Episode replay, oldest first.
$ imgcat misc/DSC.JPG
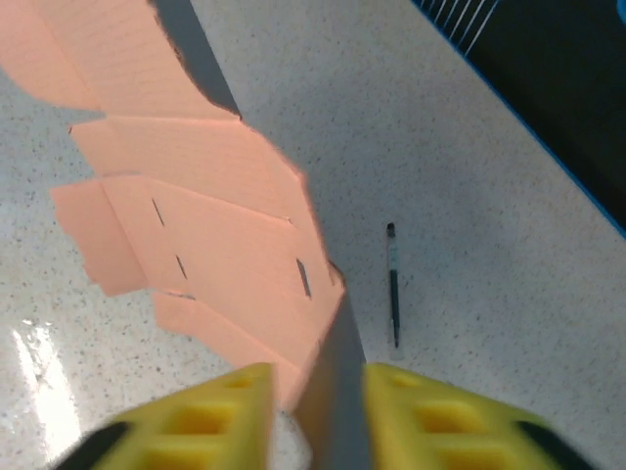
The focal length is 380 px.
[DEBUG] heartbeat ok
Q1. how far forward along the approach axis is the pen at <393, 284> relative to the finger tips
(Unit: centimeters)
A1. 26.1 cm

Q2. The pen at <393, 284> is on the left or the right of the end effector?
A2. right

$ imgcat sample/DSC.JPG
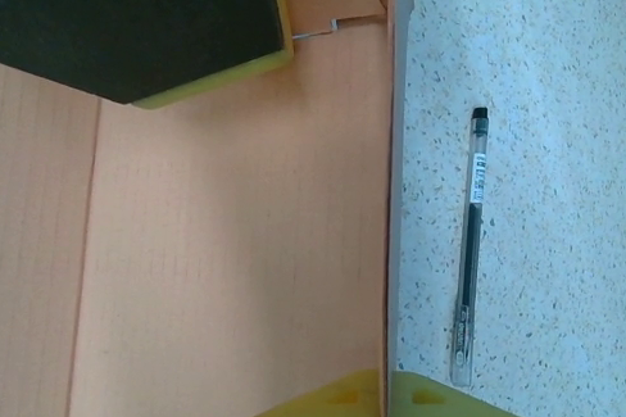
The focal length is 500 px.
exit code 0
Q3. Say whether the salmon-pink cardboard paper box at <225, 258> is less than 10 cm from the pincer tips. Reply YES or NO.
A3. YES

